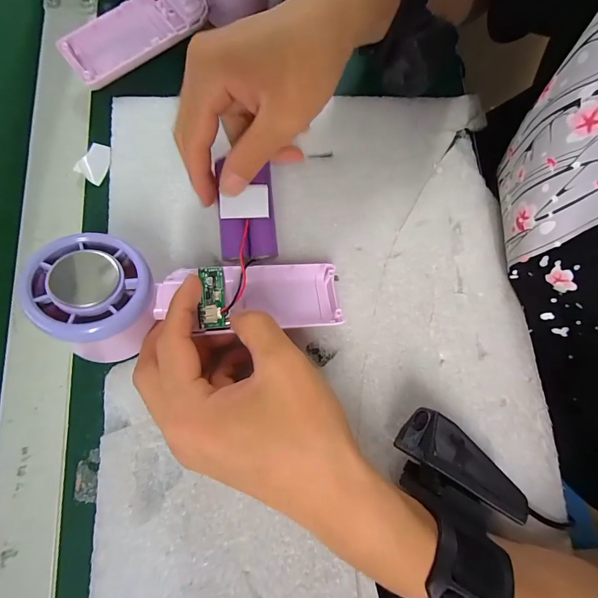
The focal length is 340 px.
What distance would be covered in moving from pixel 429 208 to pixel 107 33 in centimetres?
27.1

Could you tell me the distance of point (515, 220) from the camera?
0.701 feet

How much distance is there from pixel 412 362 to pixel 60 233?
0.259 meters

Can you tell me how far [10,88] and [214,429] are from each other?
2.455ft

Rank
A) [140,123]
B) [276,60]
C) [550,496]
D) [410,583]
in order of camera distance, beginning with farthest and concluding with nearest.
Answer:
[140,123], [550,496], [276,60], [410,583]

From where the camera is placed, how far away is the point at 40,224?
233 mm

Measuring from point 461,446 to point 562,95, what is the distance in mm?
193

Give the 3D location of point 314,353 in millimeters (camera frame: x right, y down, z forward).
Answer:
(11, 37, 226)

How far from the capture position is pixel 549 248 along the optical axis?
19.8 centimetres

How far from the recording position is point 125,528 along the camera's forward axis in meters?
0.187

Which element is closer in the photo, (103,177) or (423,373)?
(423,373)

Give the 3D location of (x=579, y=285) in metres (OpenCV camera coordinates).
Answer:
(0.156, -0.007, 0.186)

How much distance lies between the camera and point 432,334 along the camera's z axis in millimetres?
224

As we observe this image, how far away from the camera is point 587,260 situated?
0.178 meters

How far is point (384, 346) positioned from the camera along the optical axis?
0.223 meters

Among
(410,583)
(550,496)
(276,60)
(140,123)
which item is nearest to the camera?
(410,583)

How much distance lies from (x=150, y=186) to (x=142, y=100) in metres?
0.068

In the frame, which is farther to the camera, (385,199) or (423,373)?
(385,199)

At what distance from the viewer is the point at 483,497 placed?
17.1 centimetres

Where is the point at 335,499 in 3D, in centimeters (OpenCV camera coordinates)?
(1.5, 8.3, 14.0)

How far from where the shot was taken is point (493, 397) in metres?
0.217

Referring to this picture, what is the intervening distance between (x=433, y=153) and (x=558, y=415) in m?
0.219

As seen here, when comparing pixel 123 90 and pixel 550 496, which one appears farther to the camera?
pixel 123 90
